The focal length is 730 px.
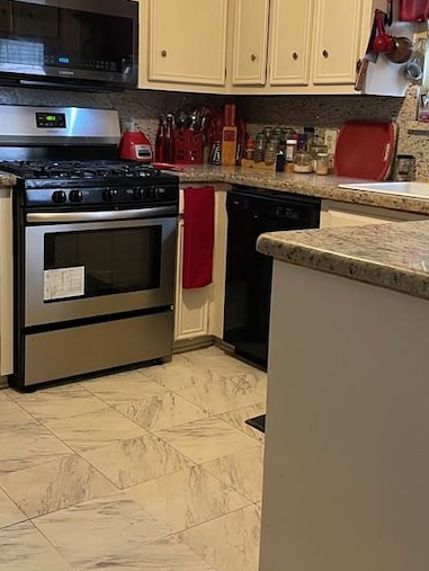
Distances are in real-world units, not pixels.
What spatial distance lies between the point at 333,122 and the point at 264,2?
2.38 ft

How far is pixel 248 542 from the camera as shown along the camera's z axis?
2159mm

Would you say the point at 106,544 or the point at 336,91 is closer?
the point at 106,544

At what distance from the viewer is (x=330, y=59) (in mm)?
3430

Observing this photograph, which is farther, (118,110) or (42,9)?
(118,110)

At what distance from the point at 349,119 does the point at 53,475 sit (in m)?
2.26

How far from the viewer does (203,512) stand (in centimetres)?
230

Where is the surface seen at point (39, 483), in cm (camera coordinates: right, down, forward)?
(-57, 64, 244)

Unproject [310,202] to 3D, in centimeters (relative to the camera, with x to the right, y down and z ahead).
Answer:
(41, -36, 313)

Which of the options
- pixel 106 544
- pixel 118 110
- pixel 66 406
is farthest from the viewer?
pixel 118 110

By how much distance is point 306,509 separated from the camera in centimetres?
166

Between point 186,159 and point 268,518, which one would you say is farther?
point 186,159

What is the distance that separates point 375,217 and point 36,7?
1.78m

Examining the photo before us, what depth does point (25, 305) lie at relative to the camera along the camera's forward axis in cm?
307

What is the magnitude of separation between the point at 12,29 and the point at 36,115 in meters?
0.51

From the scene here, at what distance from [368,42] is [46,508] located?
7.74 ft

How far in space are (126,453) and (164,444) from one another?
0.15m

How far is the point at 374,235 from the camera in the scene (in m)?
1.65

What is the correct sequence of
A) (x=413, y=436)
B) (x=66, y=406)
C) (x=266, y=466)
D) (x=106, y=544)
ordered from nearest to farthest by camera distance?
(x=413, y=436) < (x=266, y=466) < (x=106, y=544) < (x=66, y=406)

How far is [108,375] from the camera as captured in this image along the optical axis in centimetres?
342

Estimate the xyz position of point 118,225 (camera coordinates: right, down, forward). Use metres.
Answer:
(-0.42, -0.27, 3.24)

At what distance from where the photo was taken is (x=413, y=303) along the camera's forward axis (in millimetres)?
1349

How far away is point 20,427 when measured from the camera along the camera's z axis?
2.84 meters
